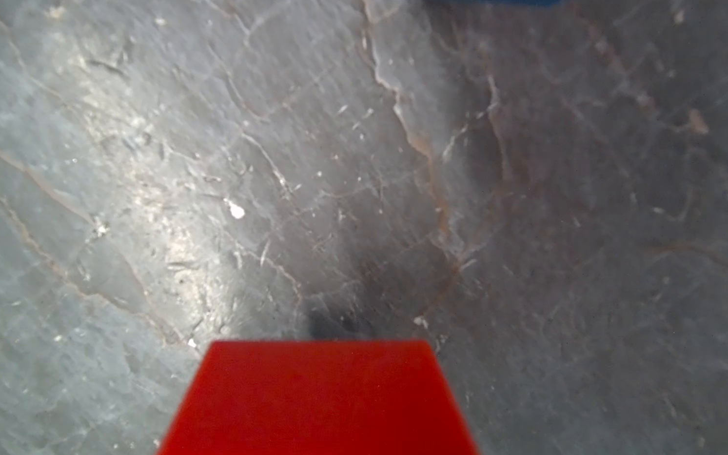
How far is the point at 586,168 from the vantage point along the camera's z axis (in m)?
0.090

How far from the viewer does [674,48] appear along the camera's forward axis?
8.5cm

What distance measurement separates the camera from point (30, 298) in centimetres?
7.6

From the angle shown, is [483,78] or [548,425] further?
[548,425]

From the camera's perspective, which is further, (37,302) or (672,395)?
(672,395)

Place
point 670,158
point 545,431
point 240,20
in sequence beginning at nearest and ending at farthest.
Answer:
1. point 240,20
2. point 670,158
3. point 545,431

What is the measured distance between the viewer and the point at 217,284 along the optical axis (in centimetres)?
8.3

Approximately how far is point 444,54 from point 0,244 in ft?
0.389

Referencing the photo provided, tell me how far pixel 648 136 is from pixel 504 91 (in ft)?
0.125

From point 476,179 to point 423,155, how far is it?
1.5cm

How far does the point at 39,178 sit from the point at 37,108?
0.051 feet

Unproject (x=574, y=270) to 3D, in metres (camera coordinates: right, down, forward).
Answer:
(0.056, 0.011, 0.098)

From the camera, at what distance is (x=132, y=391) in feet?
0.289

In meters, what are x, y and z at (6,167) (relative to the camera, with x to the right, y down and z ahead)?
(-0.087, -0.014, 0.067)

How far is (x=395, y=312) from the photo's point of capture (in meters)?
0.094

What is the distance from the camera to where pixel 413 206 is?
8.6 cm

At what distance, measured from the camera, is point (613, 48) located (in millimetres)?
83

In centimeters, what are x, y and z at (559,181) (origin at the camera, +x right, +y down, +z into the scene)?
(4.8, -1.1, 9.0)

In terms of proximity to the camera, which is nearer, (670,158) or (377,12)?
(377,12)

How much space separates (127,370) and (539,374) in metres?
0.121

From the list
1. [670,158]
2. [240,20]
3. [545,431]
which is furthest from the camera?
[545,431]

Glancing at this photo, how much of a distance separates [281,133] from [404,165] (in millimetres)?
31

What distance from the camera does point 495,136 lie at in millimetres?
84
